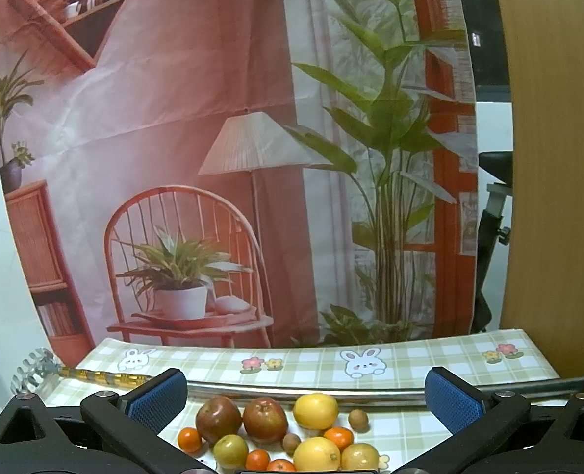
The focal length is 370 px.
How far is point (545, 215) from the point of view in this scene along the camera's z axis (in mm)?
520

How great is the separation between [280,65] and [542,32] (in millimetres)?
505

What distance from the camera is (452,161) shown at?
0.724 metres

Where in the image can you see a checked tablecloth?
(420, 363)

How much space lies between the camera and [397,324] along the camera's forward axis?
831 mm

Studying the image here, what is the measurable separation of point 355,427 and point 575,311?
428 mm

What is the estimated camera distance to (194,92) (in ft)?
2.372

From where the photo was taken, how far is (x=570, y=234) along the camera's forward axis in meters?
0.479

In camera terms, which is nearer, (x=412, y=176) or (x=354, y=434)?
(x=354, y=434)

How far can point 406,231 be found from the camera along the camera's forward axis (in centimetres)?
77.3

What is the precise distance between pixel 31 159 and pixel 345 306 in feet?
2.950

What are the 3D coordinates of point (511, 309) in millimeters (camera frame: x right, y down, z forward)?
(436, 132, 625)

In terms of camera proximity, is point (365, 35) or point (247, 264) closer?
point (365, 35)

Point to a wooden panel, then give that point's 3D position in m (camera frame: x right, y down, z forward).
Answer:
(577, 162), at (0.447, -0.136, 0.444)

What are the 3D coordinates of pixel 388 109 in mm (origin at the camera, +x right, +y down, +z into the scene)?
(194, -269, 708)

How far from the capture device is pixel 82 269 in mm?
854

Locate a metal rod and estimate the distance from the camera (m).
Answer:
(371, 395), 0.472 m

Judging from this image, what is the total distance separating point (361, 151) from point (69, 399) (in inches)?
29.96

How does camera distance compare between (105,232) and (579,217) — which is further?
(105,232)

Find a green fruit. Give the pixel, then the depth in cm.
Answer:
(231, 449), 38.8 cm

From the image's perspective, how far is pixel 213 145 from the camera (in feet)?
2.472
